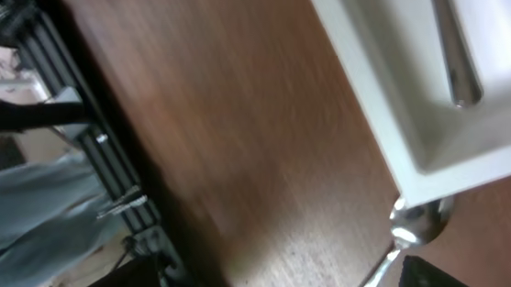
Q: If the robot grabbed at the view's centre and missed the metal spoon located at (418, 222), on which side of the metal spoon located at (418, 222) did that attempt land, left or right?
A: left
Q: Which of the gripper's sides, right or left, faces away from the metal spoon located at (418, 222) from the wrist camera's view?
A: left
